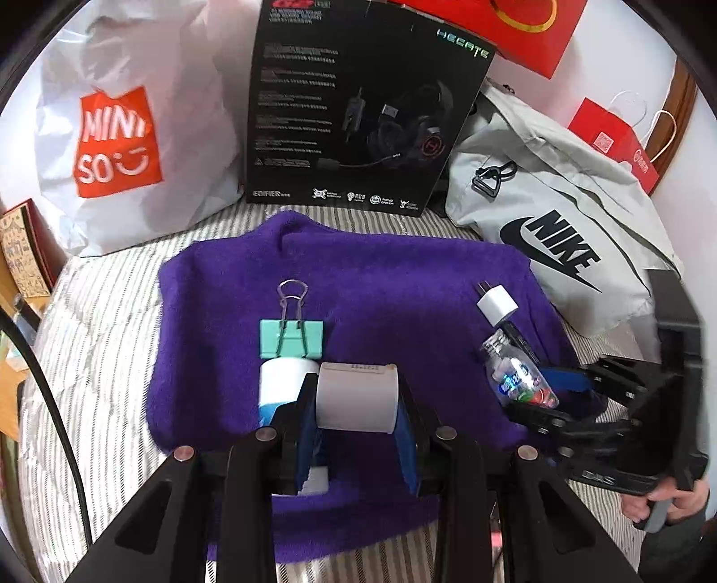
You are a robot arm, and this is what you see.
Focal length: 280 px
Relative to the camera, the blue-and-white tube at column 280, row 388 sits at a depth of 13.7 cm.
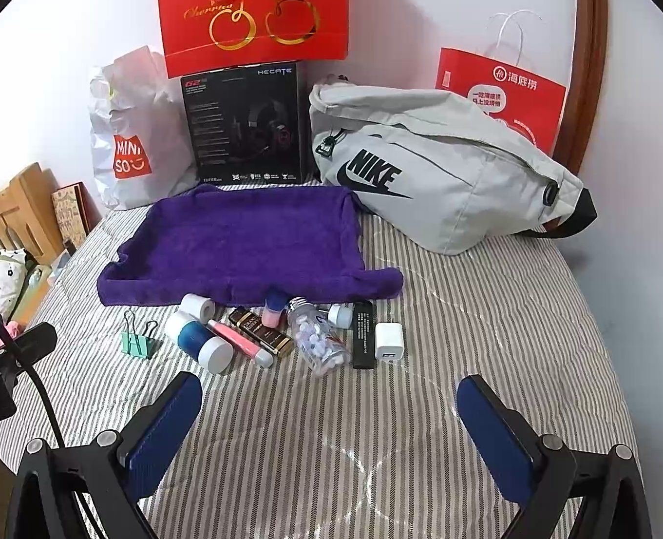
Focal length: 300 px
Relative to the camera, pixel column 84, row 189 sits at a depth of 64.9 cm.
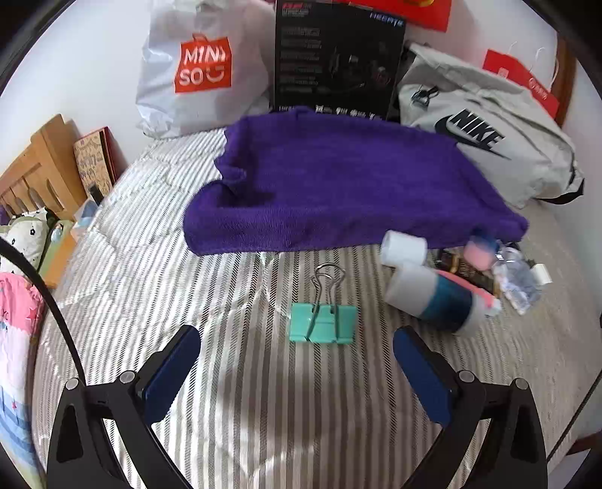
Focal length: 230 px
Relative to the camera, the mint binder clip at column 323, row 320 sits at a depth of 13.9 cm.
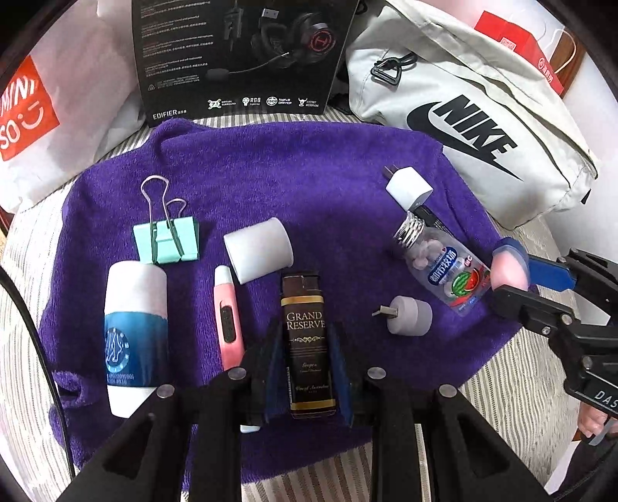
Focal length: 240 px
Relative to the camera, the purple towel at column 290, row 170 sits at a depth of 17.8 cm.
